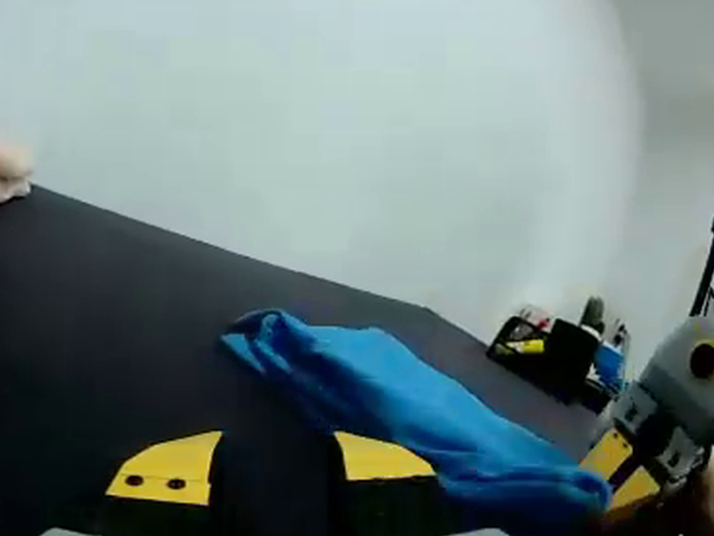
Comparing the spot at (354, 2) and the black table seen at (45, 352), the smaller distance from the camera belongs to the black table seen at (45, 352).
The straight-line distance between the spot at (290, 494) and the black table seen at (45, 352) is 0.149m.
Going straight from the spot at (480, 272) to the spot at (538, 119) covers 0.523m.
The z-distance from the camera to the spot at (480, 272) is 1.210m.
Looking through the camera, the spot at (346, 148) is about 0.762m away.
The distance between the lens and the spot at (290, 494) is 0.177m.
